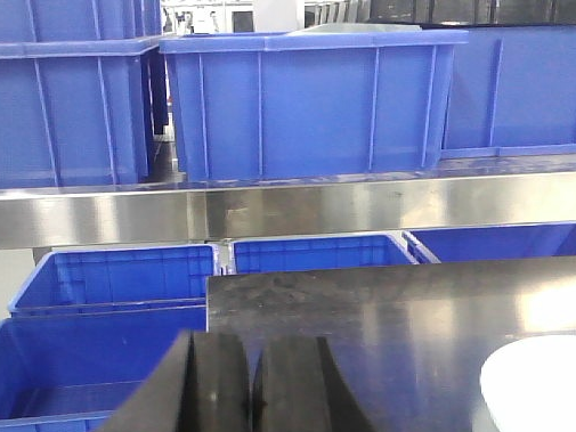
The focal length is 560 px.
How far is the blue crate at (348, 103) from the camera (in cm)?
65.9
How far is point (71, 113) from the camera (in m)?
0.63
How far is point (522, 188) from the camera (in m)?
0.63
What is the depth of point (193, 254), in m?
1.43
